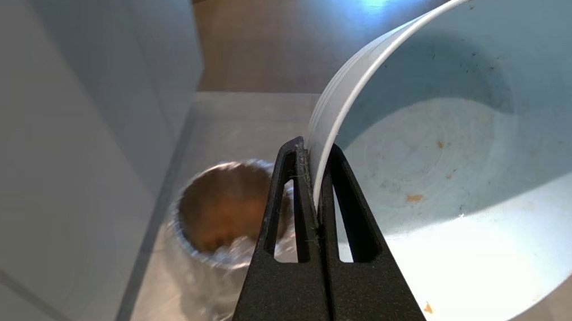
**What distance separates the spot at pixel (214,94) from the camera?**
45.7 inches

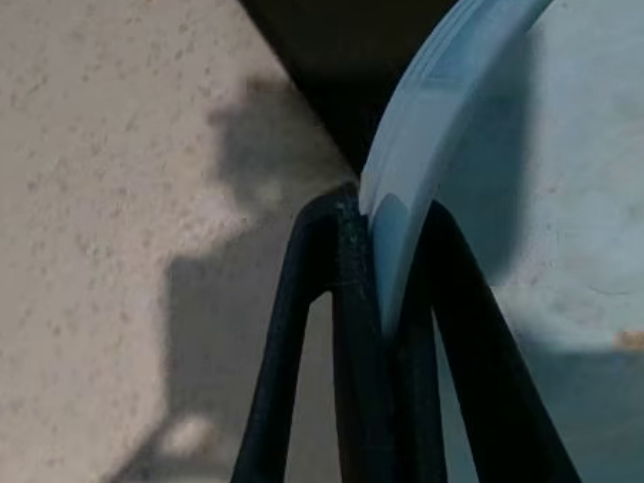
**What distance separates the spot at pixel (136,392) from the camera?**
12.6 inches

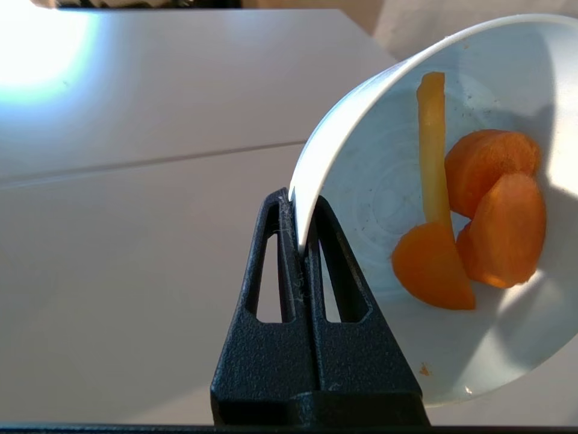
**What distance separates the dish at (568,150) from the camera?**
6.8 inches

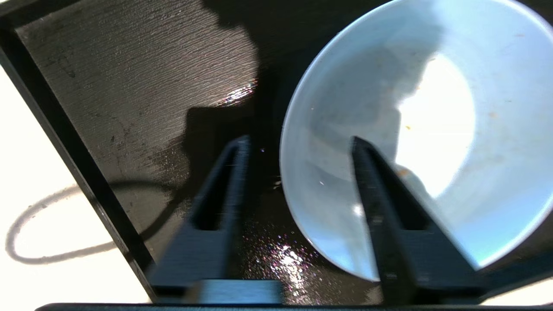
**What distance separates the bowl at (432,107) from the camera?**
4.7 inches

